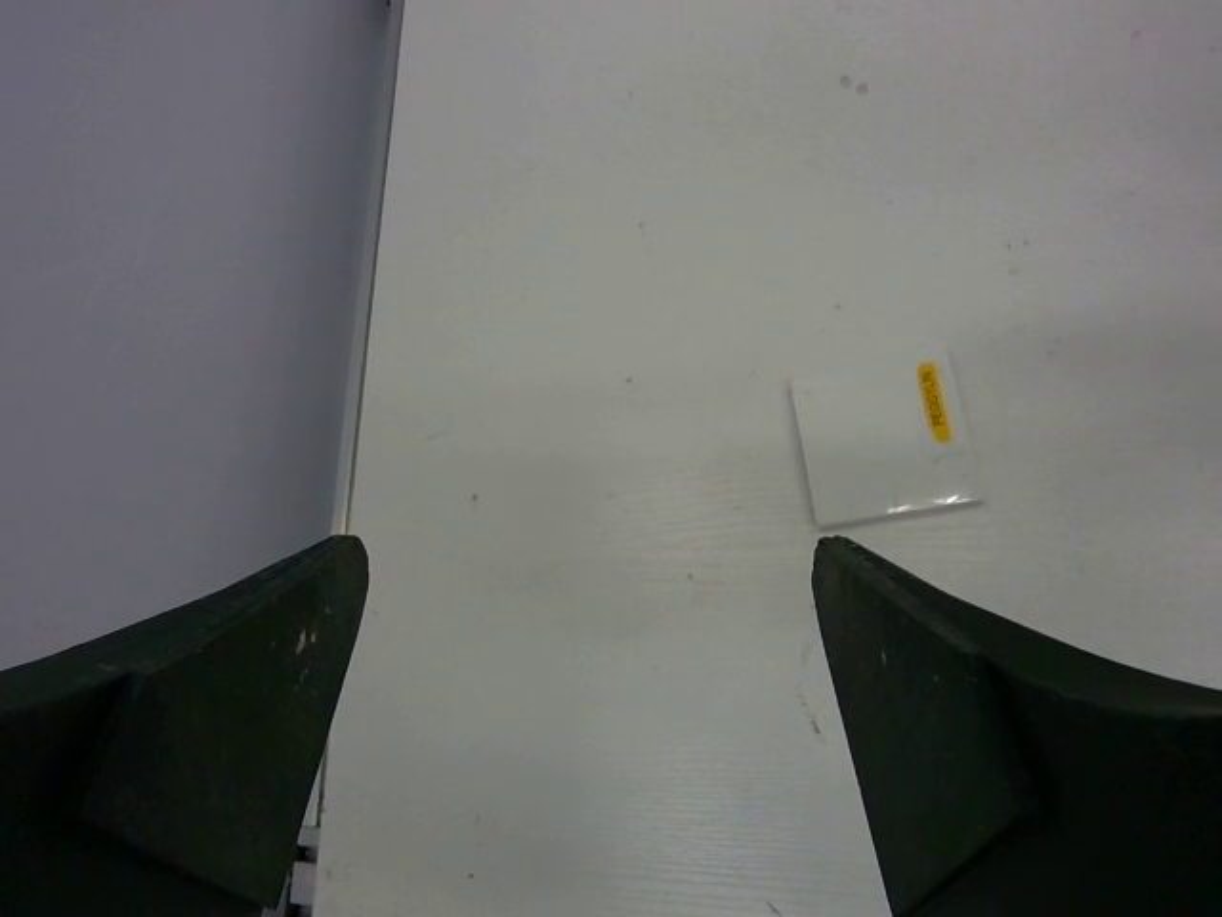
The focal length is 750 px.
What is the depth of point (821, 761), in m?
0.335
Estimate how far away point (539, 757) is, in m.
0.373
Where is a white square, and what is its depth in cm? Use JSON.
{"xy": [881, 425], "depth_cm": 35.3}
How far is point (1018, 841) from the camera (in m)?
0.074
